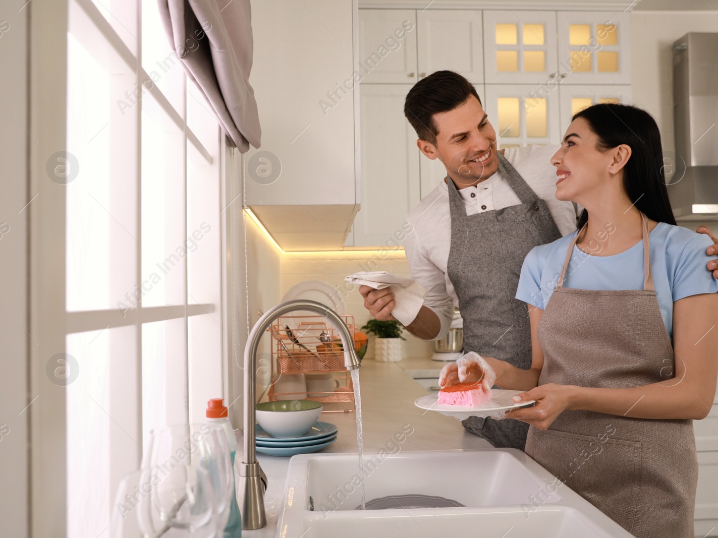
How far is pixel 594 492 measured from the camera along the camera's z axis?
41.6 inches

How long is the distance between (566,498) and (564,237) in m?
0.67

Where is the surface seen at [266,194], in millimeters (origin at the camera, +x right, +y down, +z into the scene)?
(-259, -210, 1512)

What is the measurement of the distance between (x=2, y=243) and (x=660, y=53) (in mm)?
3577

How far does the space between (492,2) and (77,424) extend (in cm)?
288

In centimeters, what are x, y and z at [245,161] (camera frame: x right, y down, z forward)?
(-32, -31, 153)

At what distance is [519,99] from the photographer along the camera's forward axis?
280 centimetres

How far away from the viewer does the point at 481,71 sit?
9.15 ft

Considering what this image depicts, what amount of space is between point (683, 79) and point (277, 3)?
2491 millimetres

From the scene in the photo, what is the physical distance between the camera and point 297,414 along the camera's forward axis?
1.17 m

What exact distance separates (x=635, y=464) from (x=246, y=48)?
1115 millimetres

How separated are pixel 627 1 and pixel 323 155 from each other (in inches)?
87.4

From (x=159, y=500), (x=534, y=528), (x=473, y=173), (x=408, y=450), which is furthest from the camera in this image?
(x=473, y=173)

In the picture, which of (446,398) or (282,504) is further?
(446,398)

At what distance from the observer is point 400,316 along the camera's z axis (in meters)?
1.33

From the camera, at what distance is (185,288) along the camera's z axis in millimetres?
1042

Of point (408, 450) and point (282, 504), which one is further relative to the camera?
point (408, 450)

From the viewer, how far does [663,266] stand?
3.55ft

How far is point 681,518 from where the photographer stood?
39.5 inches

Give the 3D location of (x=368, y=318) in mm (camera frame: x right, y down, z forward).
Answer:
(55, 297, 3193)

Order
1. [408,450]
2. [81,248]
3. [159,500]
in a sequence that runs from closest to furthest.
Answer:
[159,500] < [81,248] < [408,450]

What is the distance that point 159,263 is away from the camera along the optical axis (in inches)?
39.1
